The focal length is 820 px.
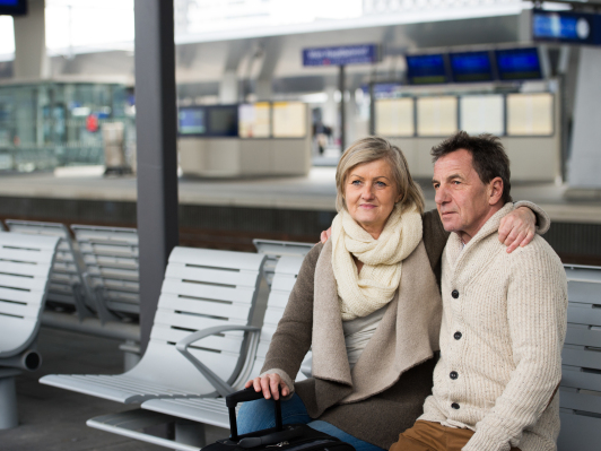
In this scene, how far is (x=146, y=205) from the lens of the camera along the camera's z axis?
173 inches

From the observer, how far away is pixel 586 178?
13.2 meters

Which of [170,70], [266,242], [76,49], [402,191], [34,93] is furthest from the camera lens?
[76,49]

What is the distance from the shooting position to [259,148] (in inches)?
847

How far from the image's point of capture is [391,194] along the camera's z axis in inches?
111

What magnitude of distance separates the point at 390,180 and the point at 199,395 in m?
1.45

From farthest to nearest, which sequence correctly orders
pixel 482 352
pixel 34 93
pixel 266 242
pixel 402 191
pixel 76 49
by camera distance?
1. pixel 76 49
2. pixel 34 93
3. pixel 266 242
4. pixel 402 191
5. pixel 482 352

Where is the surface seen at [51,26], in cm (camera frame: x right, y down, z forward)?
(-812, -648, 2653)

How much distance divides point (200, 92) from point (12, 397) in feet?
152

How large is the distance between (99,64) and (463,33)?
16170 millimetres

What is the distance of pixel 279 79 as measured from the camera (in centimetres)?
4356

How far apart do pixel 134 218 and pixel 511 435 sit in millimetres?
12173

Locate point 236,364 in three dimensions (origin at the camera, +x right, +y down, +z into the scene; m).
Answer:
(-0.30, 0.64, 3.77)

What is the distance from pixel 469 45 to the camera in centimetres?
2497

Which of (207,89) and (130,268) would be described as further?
(207,89)

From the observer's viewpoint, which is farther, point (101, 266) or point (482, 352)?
point (101, 266)

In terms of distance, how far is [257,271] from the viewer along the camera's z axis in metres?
3.83

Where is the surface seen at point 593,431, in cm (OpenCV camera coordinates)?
(101, 71, 281)

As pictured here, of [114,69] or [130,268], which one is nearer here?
[130,268]

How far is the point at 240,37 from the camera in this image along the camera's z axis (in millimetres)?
25849

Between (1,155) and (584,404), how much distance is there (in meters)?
25.7

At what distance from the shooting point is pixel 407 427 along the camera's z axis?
2729 mm

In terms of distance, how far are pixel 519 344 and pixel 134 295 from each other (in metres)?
3.45
